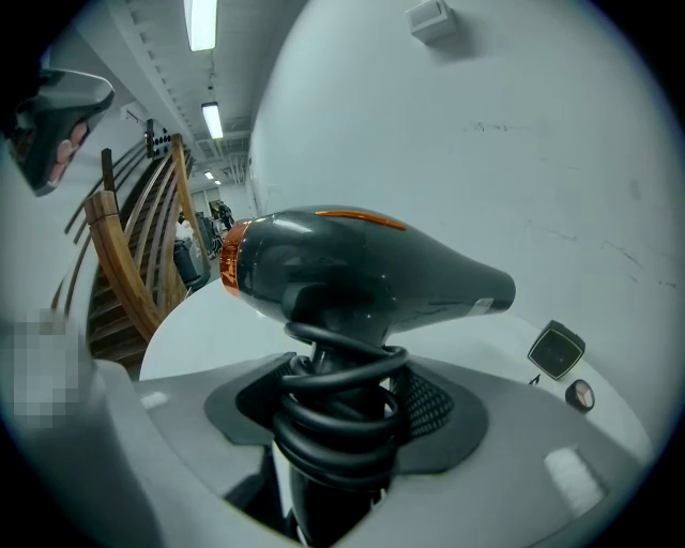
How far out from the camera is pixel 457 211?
0.268 m

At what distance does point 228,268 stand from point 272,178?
1741 mm

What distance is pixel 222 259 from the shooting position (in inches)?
3.27

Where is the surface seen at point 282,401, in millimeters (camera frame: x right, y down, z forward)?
(-33, 72, 72)

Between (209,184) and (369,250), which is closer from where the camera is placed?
(369,250)

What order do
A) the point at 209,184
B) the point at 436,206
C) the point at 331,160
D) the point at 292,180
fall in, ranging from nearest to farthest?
the point at 436,206, the point at 331,160, the point at 292,180, the point at 209,184

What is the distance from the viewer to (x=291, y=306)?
0.274 ft

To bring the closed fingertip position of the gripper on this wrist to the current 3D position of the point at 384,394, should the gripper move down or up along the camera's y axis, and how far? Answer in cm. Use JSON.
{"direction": "down", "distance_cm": 2.0}

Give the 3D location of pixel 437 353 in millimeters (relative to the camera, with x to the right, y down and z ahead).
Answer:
(126, 108, 183)

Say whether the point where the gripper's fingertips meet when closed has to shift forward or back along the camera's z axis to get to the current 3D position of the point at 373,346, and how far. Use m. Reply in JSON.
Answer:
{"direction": "back", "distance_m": 0.023}

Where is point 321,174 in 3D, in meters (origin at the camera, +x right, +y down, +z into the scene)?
(-0.090, -0.433, 0.652)

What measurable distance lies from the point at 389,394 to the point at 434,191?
364 millimetres

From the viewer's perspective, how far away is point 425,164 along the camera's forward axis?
0.285 m

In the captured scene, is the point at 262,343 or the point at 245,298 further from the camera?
the point at 262,343

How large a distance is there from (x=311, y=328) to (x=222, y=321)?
0.970 ft

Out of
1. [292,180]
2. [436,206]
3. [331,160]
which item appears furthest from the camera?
[292,180]

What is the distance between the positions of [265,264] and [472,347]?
267mm

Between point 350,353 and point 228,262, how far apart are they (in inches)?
3.35

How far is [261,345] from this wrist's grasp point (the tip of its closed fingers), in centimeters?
17.2

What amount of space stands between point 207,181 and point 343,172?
5444 mm

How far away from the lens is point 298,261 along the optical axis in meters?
0.076

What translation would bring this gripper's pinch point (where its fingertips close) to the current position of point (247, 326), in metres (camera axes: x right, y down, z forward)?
(-0.160, 0.044, 0.150)

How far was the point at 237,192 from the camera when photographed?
13.899 feet

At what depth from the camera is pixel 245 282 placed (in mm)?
82

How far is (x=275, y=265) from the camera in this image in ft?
0.255

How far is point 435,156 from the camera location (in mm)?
261
